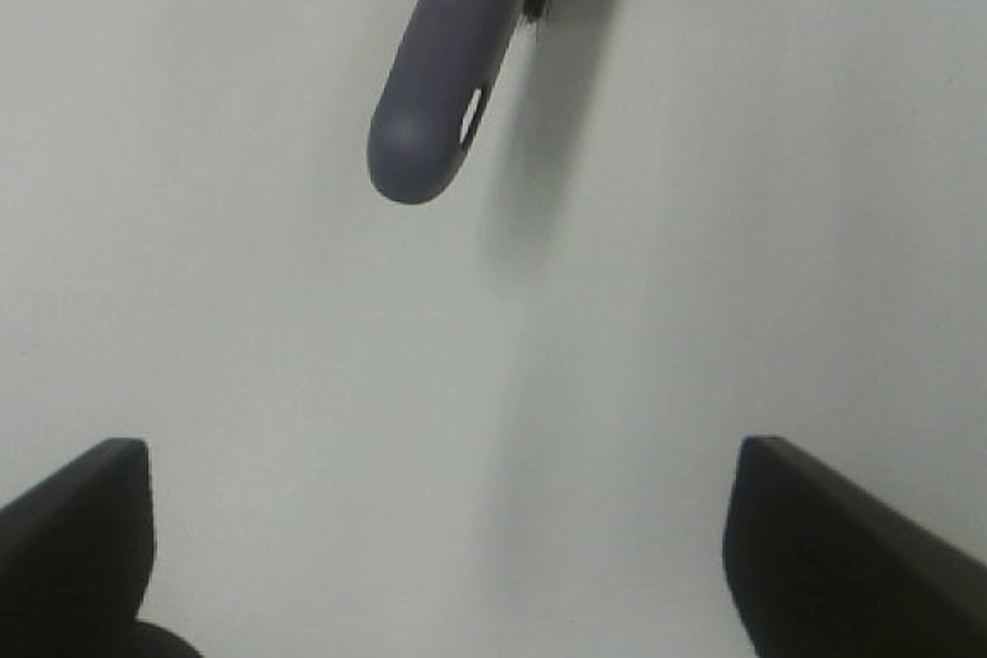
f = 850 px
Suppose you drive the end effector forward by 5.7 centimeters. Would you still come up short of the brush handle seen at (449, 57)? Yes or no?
Yes.

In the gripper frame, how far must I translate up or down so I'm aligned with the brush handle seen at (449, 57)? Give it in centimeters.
4.5 centimeters up.

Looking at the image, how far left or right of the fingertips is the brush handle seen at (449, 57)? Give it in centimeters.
0.5 centimeters right.

